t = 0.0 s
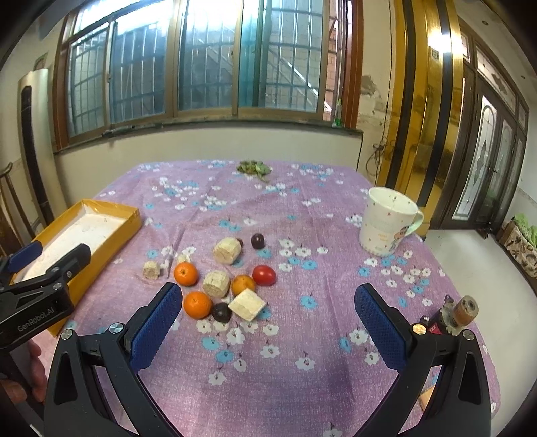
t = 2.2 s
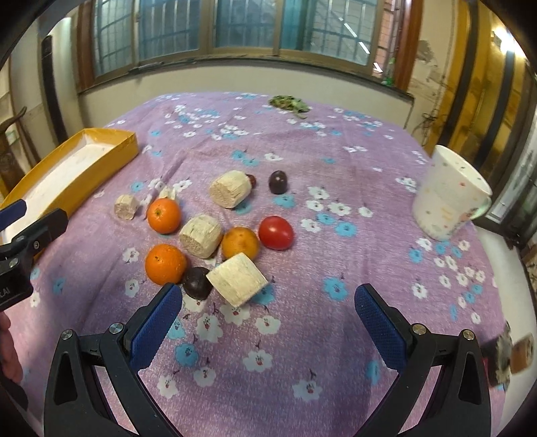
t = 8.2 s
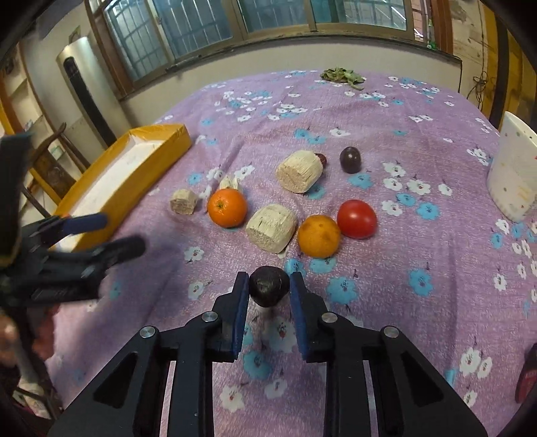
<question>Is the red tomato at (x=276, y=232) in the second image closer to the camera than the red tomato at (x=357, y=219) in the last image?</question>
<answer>No</answer>
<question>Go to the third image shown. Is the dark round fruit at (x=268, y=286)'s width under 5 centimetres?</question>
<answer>Yes</answer>
